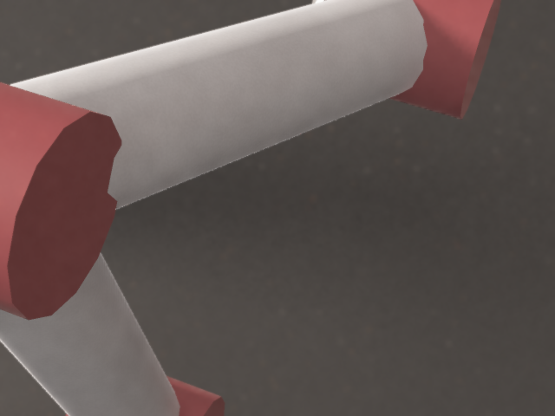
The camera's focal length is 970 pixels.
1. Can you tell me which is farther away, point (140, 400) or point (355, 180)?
Point (355, 180).
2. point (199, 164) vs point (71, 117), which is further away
Point (199, 164).
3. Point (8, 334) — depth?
28.0 centimeters.
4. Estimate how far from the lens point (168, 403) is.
39.6 centimeters.
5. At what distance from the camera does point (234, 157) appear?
29.1 centimeters.
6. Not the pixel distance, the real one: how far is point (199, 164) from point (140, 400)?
12.2 centimeters.
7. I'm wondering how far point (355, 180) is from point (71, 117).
44.5 centimeters.
